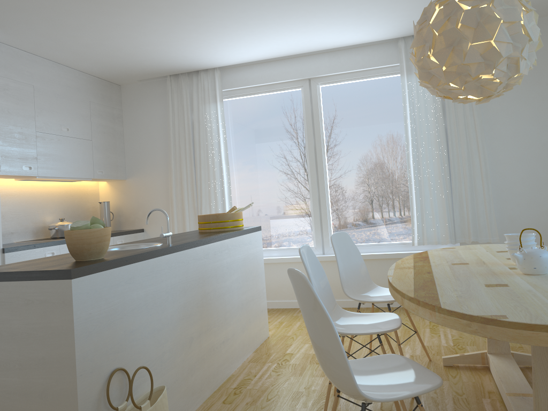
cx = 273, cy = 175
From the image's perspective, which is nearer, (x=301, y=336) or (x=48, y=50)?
(x=301, y=336)

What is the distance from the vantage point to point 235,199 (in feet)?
17.7

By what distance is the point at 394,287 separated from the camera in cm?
217

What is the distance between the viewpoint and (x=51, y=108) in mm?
4613

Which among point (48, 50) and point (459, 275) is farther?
point (48, 50)

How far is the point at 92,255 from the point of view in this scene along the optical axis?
213 centimetres

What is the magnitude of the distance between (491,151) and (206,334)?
325 centimetres

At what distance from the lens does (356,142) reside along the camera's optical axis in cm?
505

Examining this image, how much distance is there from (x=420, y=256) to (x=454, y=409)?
0.93m

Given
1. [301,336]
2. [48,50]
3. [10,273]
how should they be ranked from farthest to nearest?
[48,50], [301,336], [10,273]

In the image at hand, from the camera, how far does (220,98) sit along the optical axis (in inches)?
211

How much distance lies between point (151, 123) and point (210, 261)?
302cm

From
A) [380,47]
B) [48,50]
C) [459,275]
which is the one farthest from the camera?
[380,47]

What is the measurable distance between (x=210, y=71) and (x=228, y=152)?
93cm

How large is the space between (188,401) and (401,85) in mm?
3650

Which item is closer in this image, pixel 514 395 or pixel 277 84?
pixel 514 395

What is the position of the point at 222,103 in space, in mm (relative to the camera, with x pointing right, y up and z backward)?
(-585, 823, -5367)

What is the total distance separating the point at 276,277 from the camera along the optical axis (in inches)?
203

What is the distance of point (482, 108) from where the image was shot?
4.62 metres

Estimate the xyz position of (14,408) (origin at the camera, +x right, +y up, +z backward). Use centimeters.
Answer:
(-104, -93, -189)

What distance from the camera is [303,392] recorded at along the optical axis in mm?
2845

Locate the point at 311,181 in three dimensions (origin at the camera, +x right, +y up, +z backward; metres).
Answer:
(0.40, -0.06, -5.13)

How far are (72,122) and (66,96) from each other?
0.26 m
